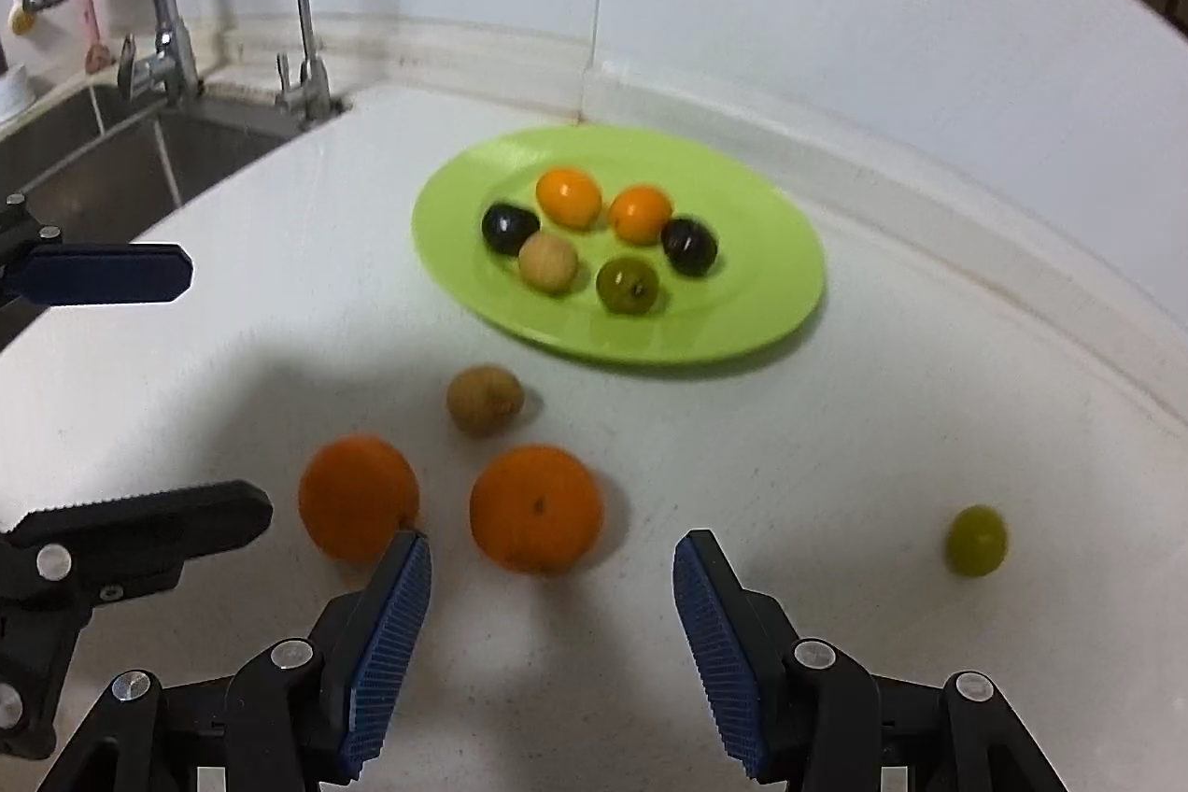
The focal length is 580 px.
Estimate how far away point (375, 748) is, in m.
0.072
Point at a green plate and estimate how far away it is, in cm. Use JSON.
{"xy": [764, 283], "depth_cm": 27.0}
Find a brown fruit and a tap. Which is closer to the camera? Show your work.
Brown fruit: pixel (484, 397), depth ≈ 20.4 cm
Tap: pixel (312, 93), depth ≈ 41.5 cm
Comparison: 20.4 < 41.5
Answer: brown fruit
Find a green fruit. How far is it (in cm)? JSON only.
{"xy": [976, 544], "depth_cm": 17.2}
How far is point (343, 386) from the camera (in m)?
0.230
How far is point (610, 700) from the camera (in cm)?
15.6
